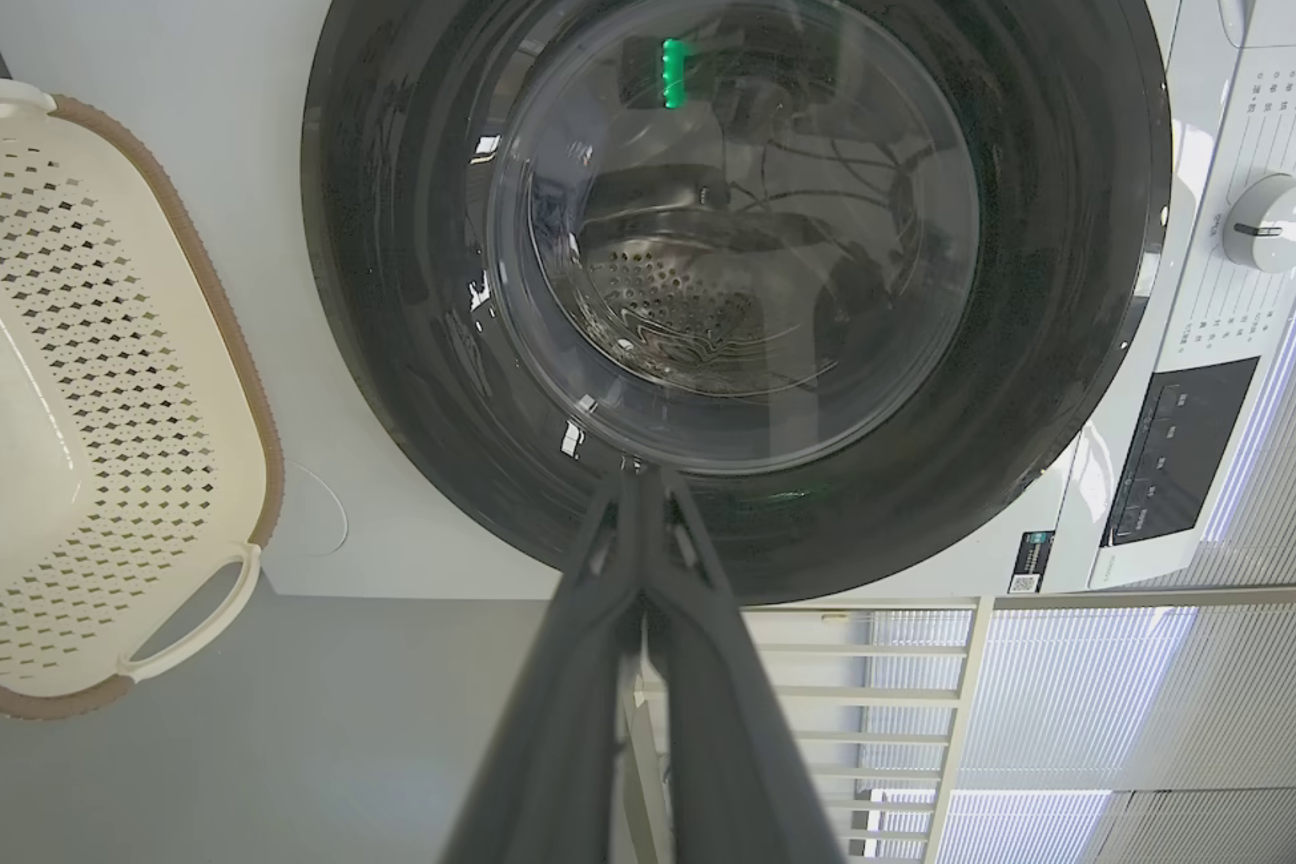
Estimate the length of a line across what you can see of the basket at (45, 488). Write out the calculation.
True size: about 28.8 cm
Edges: (45, 95), (45, 716)
Size in pixels = 716 - 95 = 621 px
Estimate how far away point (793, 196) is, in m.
0.38
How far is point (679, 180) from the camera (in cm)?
38.3
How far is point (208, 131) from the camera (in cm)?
36.6
